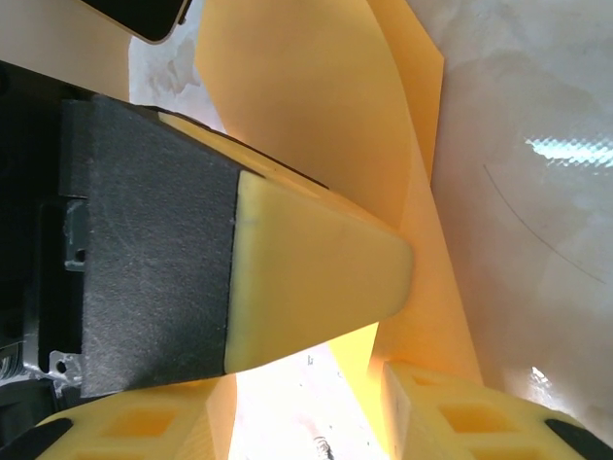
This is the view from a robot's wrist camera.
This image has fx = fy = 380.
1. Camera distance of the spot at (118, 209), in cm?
About 6.7 centimetres.
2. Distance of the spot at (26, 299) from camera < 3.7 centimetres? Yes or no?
No.
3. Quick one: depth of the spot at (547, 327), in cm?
About 9.1 centimetres.
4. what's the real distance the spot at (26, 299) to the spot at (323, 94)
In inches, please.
About 4.2 inches.
